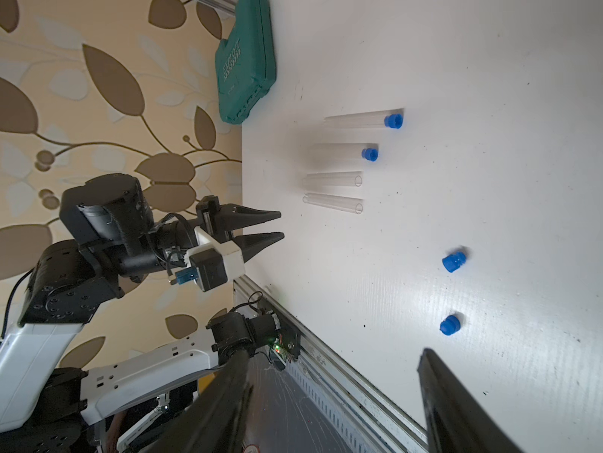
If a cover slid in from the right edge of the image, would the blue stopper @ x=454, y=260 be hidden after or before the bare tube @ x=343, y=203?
before
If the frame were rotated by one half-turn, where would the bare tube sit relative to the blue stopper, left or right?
right
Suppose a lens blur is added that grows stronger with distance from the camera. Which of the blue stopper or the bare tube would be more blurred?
the bare tube
